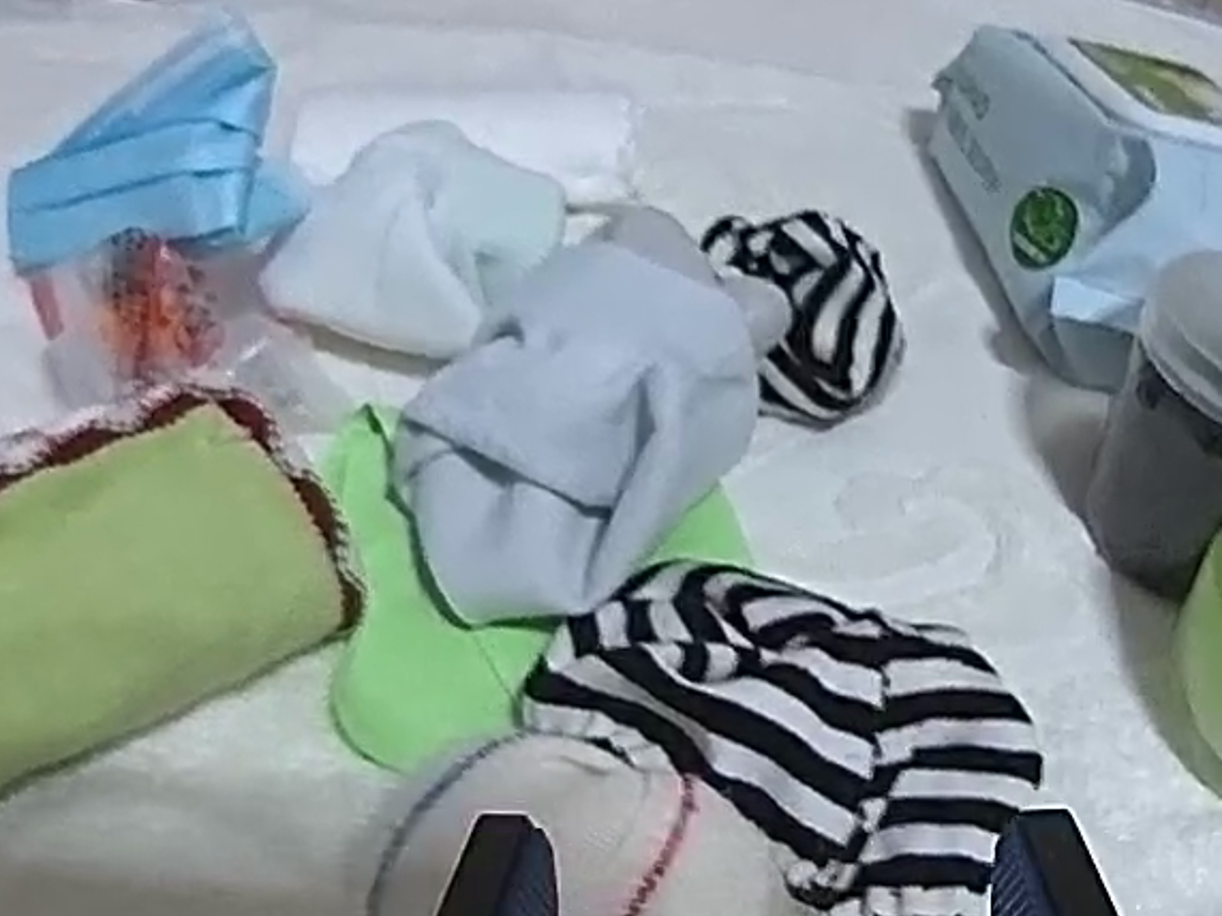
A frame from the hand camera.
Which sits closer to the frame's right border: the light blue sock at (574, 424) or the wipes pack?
the wipes pack
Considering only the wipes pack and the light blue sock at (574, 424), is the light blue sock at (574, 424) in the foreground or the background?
the foreground
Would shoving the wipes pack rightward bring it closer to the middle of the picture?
no
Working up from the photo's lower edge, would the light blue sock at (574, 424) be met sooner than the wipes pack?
yes
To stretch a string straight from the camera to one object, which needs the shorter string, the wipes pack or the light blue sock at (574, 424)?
the light blue sock
